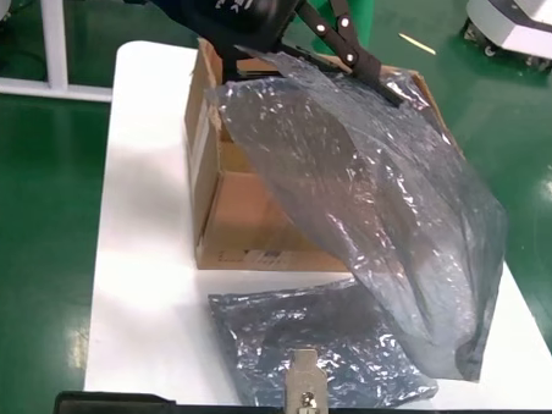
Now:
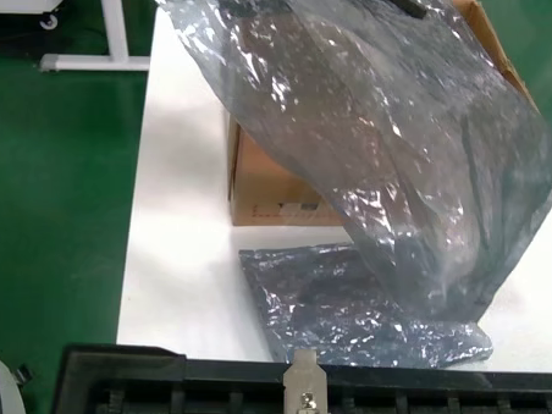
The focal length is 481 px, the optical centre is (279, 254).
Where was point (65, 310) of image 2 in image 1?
out of view
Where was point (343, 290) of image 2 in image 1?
[304, 333]
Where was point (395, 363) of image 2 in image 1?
[354, 403]
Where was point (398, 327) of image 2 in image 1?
[356, 369]
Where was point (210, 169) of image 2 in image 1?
[174, 212]
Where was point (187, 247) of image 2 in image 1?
[153, 289]
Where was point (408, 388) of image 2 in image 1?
out of view
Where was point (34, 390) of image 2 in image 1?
out of view
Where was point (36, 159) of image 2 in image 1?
out of view
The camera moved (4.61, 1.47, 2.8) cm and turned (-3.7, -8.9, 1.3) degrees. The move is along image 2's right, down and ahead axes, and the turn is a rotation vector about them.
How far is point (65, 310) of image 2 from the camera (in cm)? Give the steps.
Same point in image 1: out of view, so can't triangulate
Estimated depth ~ 120.5 cm
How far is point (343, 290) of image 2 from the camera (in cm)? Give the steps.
Same point in image 1: (304, 333)
Lens distortion: small
Without the rotation = (304, 333) rotated by (3.7, 8.9, -1.3) degrees = (381, 301)
Parallax in x = 381 - 343 = 38 px
Pixels from centre = 381 - 279 = 102 px
Depth = (focal length * move right - pixels from centre * move ahead) / parallax = (481 * 4.61 - 102 * 2.8) / 38 = (2217.41 - 285.6) / 38 = 1931.81 / 38 = 50.8 cm
